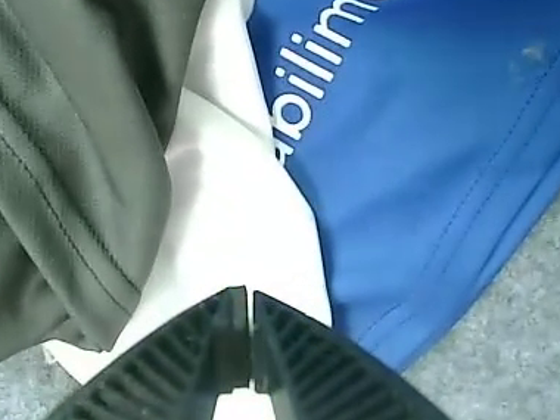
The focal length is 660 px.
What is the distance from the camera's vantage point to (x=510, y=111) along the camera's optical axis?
0.669 feet

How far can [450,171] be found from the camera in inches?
8.35

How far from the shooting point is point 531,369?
0.23 metres

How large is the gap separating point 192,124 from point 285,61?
0.121ft

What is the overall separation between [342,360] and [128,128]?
0.312 feet

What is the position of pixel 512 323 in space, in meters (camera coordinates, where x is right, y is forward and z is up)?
(0.078, 0.223, -0.038)

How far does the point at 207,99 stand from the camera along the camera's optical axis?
0.682ft

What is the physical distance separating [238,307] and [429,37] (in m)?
0.12

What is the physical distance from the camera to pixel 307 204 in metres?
0.22

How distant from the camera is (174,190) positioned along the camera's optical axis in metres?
0.21

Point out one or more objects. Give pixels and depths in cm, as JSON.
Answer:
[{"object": "white shirt", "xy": [245, 207], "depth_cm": 21.6}, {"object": "olive shirt", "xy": [9, 58], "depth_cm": 17.6}, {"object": "blue shirt", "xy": [509, 30], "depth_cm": 19.7}]

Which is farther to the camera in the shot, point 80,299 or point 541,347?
point 541,347

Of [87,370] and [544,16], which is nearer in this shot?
[544,16]

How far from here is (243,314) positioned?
128 millimetres

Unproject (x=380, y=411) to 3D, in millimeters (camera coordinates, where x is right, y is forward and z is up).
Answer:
(14, 96, -29)

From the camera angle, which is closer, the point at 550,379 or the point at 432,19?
the point at 432,19

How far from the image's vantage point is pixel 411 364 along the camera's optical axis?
0.762ft

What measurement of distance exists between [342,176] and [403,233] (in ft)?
0.09
